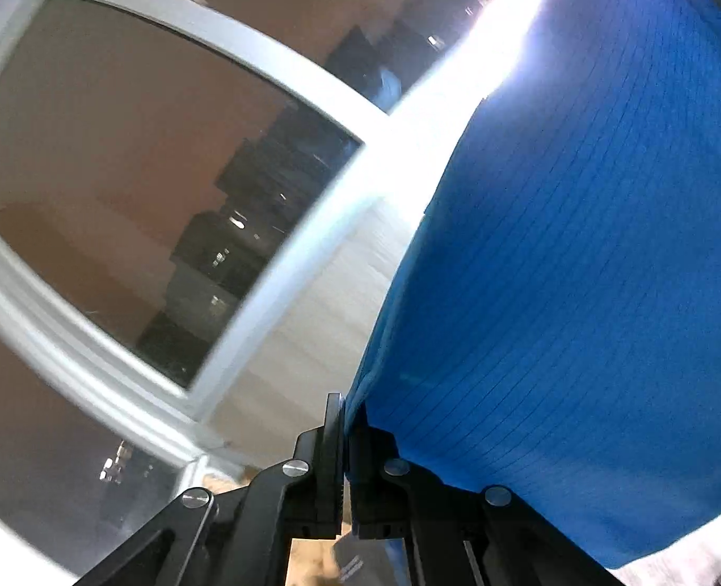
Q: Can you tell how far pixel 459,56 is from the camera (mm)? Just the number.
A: 447
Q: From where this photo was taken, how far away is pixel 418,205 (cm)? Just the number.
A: 48.1
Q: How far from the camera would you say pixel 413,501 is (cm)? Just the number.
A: 6.2
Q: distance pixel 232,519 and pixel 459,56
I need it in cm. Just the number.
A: 65.2
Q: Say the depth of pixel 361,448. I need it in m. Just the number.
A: 0.088
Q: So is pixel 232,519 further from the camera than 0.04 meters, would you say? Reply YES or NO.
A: YES.
